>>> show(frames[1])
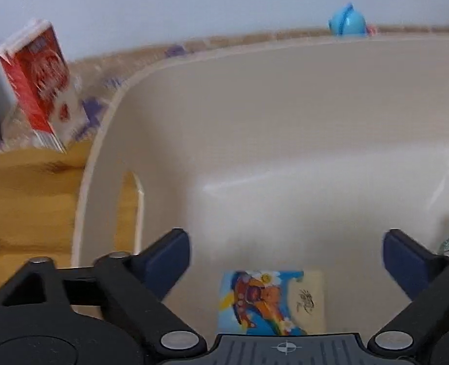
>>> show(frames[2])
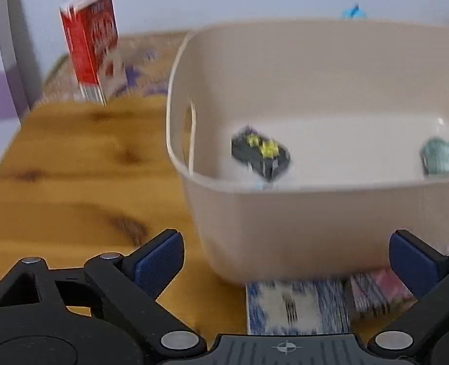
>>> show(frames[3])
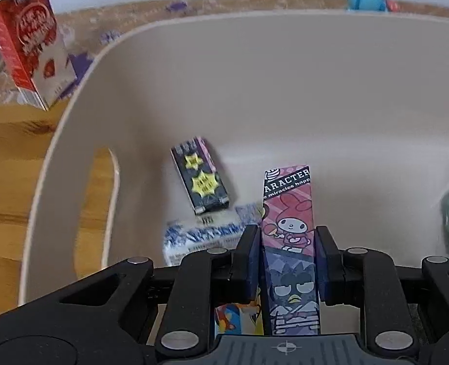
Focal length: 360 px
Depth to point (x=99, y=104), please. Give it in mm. 180mm
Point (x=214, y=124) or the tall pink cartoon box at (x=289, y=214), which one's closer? the tall pink cartoon box at (x=289, y=214)
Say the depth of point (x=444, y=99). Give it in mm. 230mm
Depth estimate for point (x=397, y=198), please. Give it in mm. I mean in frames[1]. 272mm
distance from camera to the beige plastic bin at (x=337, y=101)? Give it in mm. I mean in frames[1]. 262mm
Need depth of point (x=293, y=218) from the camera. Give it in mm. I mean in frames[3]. 141mm
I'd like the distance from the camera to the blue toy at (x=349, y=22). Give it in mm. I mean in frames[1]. 381mm
